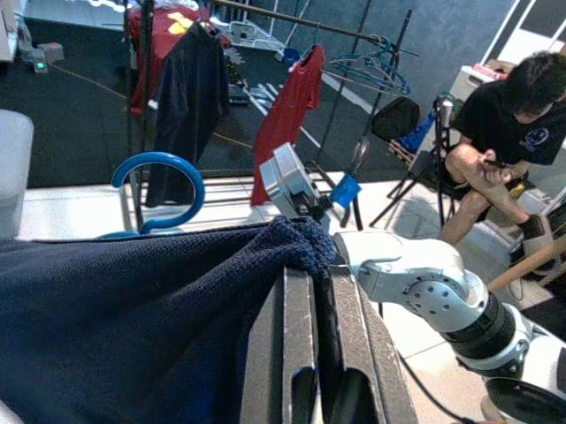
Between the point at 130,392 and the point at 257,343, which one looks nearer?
the point at 257,343

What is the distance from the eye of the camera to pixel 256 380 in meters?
0.065

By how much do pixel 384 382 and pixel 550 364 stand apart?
1.057 feet

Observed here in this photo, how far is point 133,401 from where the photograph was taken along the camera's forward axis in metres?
0.120

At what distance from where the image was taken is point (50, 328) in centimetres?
12.4

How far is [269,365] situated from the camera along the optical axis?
6.7 cm

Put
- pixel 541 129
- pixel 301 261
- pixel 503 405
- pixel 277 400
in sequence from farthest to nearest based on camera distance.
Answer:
1. pixel 541 129
2. pixel 503 405
3. pixel 301 261
4. pixel 277 400

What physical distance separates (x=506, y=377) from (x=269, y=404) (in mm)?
334

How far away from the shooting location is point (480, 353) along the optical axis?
0.315 m

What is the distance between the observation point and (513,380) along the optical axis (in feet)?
0.990

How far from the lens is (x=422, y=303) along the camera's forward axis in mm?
299

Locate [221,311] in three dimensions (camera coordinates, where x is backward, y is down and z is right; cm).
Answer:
(-10.3, 2.9, -1.9)

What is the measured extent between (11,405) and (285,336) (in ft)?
0.485

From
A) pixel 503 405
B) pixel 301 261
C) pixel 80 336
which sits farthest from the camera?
pixel 503 405

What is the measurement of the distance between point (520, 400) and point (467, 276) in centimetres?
11.1

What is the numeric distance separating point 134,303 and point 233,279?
42mm

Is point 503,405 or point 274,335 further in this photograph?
point 503,405

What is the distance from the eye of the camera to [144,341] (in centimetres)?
11.5

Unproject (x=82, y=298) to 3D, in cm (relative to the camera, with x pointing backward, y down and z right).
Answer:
(-11.8, 2.9, -6.8)

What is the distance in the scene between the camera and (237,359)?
0.106m

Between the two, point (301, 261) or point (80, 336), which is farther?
point (80, 336)

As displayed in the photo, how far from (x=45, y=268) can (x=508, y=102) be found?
132.4cm

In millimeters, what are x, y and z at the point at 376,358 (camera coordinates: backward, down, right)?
(-67, 28, 17)
